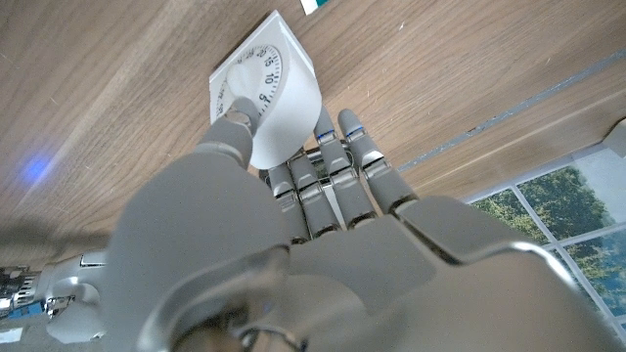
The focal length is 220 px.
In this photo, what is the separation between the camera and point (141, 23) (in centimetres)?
16.7

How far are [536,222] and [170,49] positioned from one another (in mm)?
707

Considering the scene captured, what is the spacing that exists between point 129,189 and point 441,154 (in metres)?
0.484

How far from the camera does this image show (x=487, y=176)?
478 mm

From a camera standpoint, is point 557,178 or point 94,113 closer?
point 94,113

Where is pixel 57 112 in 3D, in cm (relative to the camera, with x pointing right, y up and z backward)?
(-23.5, 5.9, -20.6)

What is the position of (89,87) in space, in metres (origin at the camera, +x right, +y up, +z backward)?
(-0.194, 0.076, -0.194)

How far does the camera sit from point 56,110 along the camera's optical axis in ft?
0.668

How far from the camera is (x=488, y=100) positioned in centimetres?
29.9

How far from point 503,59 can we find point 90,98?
0.431 m

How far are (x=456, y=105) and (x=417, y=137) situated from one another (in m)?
0.060

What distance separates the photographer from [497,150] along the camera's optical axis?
40.2cm

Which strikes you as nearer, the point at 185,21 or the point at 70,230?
the point at 185,21

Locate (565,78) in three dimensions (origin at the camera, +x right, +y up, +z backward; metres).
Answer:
(0.347, 0.127, -0.295)

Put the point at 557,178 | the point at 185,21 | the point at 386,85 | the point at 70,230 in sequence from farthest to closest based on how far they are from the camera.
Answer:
the point at 557,178 → the point at 70,230 → the point at 386,85 → the point at 185,21

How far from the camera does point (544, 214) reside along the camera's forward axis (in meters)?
0.476

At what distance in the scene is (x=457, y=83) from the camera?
26.6cm

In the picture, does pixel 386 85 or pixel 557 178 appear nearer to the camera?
pixel 386 85

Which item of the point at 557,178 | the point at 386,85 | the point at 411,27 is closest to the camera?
the point at 411,27

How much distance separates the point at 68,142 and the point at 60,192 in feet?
0.322

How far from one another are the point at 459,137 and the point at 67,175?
0.542 metres

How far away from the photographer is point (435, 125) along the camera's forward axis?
31.9 cm

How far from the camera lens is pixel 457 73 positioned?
0.840 ft
